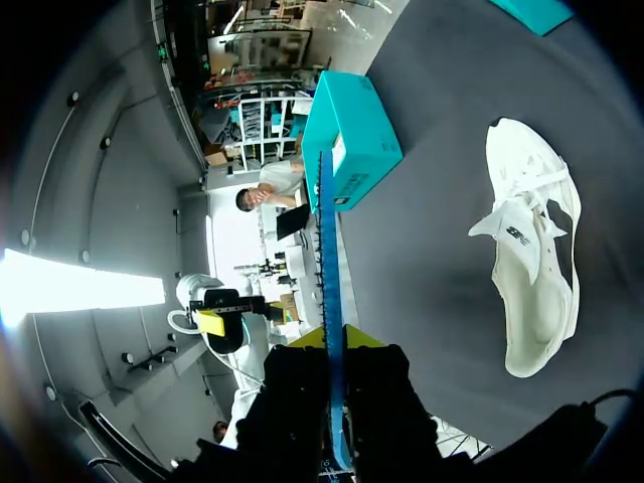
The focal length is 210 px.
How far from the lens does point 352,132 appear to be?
39.1 centimetres

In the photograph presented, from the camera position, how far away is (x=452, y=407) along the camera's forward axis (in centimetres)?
33.2

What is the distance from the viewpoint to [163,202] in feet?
10.94

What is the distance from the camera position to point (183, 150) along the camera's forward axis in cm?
305.6

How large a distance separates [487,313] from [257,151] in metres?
4.92

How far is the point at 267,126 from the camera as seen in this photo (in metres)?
3.43

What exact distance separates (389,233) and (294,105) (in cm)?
333.7

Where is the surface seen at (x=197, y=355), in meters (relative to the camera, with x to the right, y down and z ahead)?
(-2.775, 2.141, 3.107)

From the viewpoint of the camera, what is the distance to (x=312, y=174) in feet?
2.44

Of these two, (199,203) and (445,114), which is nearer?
(445,114)

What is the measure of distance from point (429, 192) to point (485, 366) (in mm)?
347

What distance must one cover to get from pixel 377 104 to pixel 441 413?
79.9cm

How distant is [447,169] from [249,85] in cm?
333.8

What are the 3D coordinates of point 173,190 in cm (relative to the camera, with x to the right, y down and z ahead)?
(-396.1, -137.3, 383.4)

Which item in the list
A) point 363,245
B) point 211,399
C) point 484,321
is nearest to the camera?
point 484,321

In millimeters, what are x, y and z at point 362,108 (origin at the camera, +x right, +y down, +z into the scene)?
(58, -327, 416)

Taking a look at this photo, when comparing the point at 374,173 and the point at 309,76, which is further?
the point at 309,76

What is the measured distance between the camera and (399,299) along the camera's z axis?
20.83 inches

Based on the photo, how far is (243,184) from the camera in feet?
15.00

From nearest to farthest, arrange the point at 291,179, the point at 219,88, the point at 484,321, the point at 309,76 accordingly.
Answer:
the point at 484,321
the point at 291,179
the point at 219,88
the point at 309,76

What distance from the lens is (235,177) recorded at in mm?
4556

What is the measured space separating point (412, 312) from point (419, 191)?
28.5 centimetres
